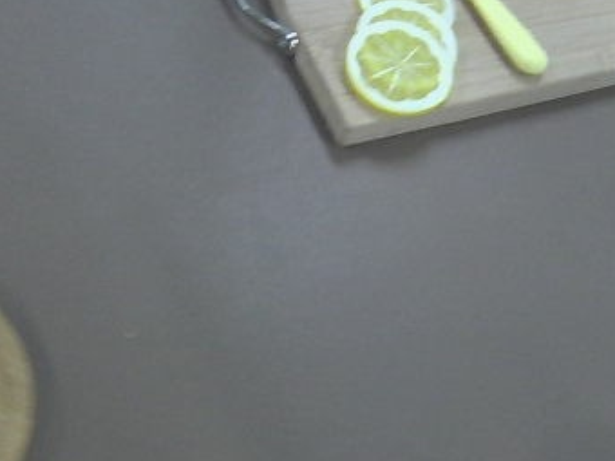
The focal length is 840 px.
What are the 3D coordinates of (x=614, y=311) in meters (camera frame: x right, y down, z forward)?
(0.159, 0.042, 0.428)

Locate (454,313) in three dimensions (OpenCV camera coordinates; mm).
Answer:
(72, 40, 404)

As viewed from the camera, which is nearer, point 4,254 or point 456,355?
point 4,254

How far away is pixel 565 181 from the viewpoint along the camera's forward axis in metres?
0.469

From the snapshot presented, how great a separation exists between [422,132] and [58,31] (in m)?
0.194

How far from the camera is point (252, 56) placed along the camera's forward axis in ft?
1.514

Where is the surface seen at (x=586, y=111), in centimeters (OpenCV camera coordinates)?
(16.7, -7.1, 50.4)

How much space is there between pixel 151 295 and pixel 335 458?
108 millimetres

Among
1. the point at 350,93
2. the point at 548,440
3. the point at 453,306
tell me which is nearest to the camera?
the point at 548,440

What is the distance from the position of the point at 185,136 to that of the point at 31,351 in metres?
0.134

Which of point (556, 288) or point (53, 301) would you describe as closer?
point (53, 301)

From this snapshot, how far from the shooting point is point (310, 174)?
16.87 inches

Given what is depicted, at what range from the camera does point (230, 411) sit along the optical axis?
352mm

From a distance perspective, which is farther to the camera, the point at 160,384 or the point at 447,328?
the point at 447,328

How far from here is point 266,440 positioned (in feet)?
1.143

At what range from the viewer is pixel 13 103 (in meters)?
0.410

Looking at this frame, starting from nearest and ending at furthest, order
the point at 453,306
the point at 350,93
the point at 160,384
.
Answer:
the point at 160,384
the point at 453,306
the point at 350,93

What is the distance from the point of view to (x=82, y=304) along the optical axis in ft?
1.188

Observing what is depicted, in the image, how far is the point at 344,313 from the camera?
390 mm

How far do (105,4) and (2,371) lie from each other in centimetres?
21.6

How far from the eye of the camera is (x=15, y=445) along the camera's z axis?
31.5cm

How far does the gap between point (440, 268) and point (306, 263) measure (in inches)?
2.71

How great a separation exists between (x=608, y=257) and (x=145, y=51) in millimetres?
267
